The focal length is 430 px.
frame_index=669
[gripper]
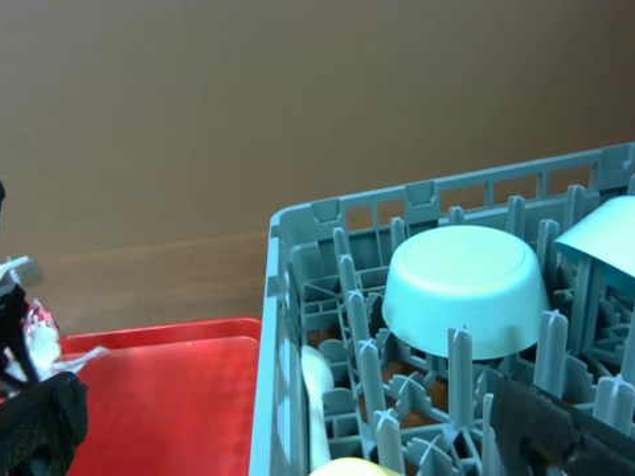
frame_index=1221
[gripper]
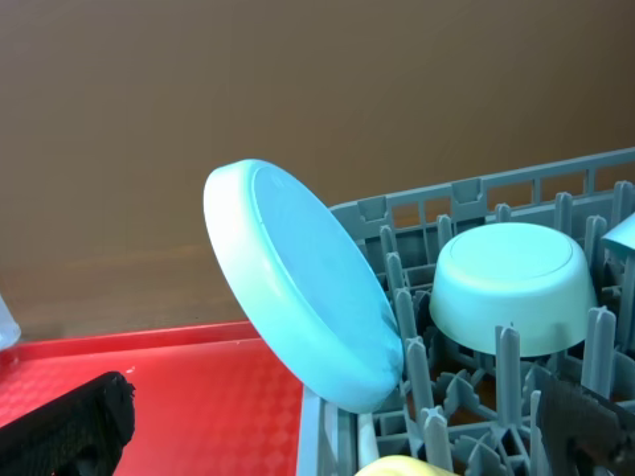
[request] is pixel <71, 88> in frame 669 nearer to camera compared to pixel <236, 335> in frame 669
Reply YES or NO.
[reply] NO
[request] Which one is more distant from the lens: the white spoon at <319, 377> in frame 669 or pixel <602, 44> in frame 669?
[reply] It would be pixel <602, 44> in frame 669.
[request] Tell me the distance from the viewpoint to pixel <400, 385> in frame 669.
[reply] Approximately 29.0 cm.
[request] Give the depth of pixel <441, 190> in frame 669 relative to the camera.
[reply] Looks like 42.9 cm.
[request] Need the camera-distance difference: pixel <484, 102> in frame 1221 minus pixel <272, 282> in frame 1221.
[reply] 35.4 cm behind.
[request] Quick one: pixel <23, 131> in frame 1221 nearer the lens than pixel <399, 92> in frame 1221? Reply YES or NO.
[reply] NO
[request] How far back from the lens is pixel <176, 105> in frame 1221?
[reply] Around 60.6 cm.
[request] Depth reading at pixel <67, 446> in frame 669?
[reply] It's roughly 8.5 cm from the lens.
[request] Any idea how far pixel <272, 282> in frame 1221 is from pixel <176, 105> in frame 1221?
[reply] Close to 49.9 cm.
